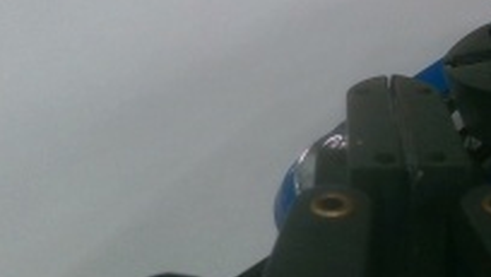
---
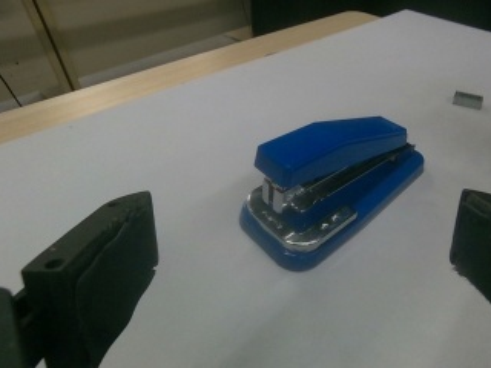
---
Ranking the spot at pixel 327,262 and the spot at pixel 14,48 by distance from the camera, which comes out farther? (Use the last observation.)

The more distant is the spot at pixel 14,48.

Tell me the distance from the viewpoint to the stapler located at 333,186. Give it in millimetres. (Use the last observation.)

I'd estimate 187 millimeters.

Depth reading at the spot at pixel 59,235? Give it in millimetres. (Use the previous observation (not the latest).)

Roughly 146 millimeters.

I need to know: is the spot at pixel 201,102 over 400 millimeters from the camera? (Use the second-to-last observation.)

no

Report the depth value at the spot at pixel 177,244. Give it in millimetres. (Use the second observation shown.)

It's roughly 194 millimeters from the lens.

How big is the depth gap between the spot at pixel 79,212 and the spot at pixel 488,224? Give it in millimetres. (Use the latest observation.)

Looks like 142 millimeters.

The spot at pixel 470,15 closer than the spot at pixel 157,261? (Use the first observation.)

no

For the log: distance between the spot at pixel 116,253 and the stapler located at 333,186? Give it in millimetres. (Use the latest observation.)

It comes to 138 millimeters.

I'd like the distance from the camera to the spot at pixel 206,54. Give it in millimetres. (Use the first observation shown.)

179 millimeters from the camera.

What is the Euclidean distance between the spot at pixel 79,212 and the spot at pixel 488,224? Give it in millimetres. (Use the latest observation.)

Roughly 215 millimeters in a straight line.

